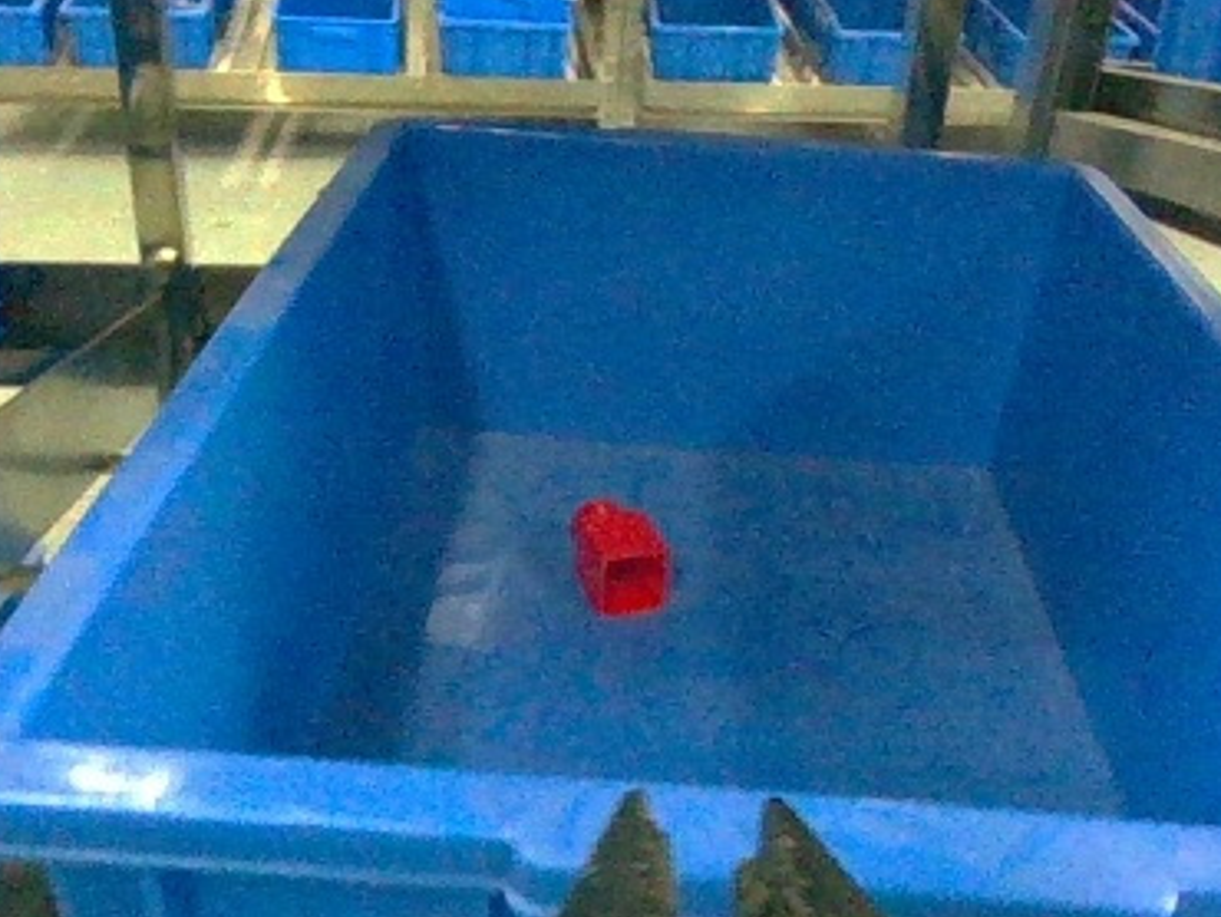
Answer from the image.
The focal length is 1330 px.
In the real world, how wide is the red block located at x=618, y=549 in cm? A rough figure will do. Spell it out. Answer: Five centimetres.
